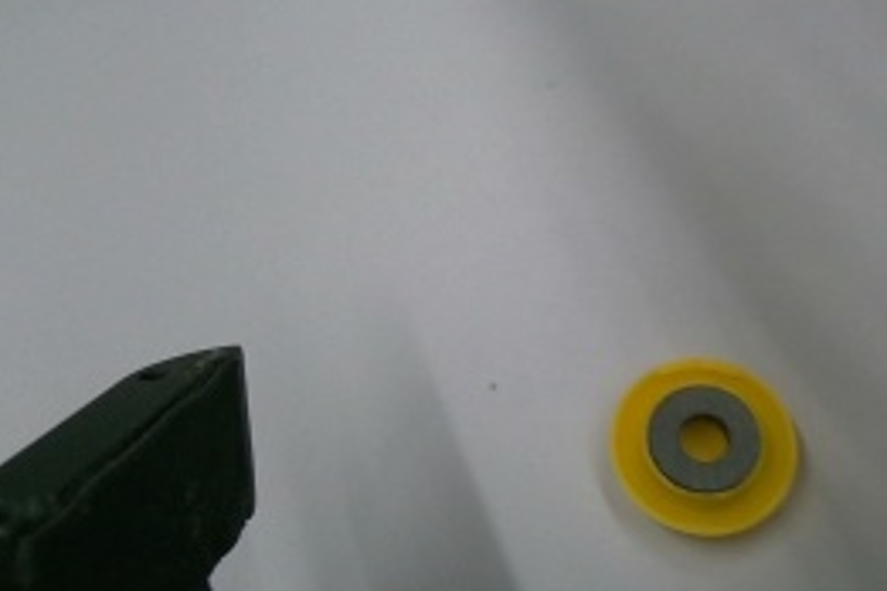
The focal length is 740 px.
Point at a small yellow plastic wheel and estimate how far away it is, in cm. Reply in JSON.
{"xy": [705, 433], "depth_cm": 12.0}
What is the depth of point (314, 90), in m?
0.171
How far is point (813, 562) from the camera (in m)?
0.114
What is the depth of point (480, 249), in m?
0.146
